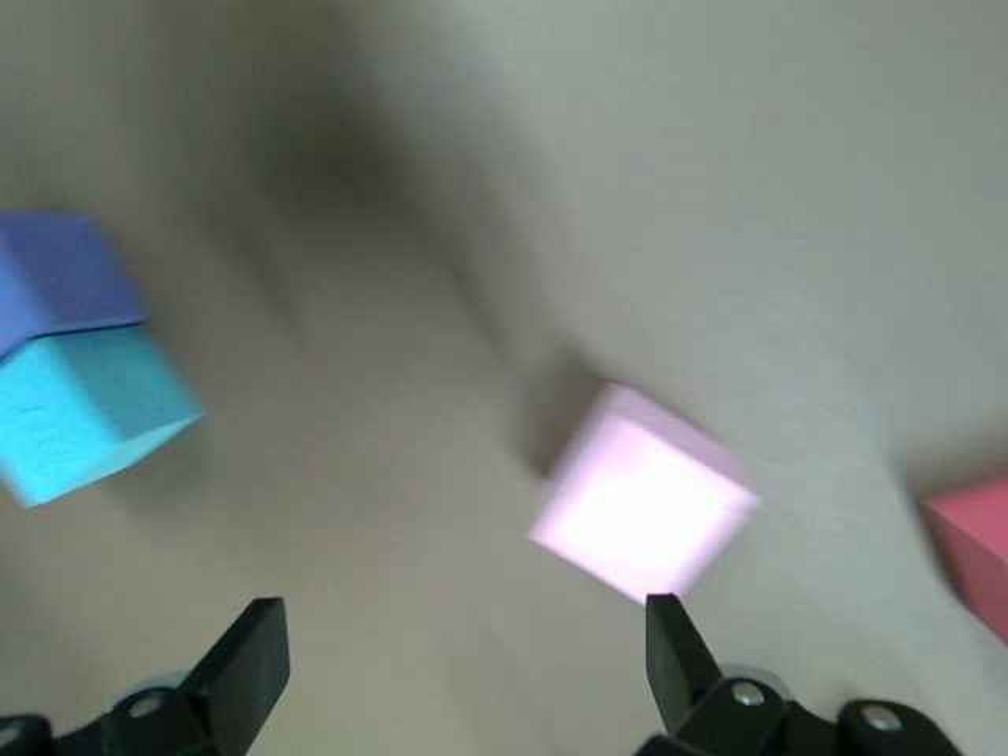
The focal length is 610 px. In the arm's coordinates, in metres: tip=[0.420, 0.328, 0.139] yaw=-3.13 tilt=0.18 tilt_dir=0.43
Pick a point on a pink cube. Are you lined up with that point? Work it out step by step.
Pink cube: pixel (643, 496)
Spot straight below the gripper: (531, 446)
Offset right in the picture ≈ 0.051 m
Offset up in the picture ≈ 0.002 m
Picture right, in the arm's axes = (cos(yaw), sin(yaw)) = (cos(-3.13), sin(-3.13)) = (-1.000, -0.012)
Picture up, in the arm's axes = (-sin(yaw), cos(yaw)) = (0.012, -1.000)
Move = offset right × picture right + offset up × picture up = 0.051 × (-1.000, -0.012) + 0.002 × (0.012, -1.000) = (-0.051, -0.003) m
Goal = tip + move = (0.420, 0.328) + (-0.051, -0.003) = (0.369, 0.325) m
Distance to move = √((-0.051)² + (-0.003)²) = 0.051 m
Lined up (within 0.02 m)? 0.051 ≥ 0.02, so no
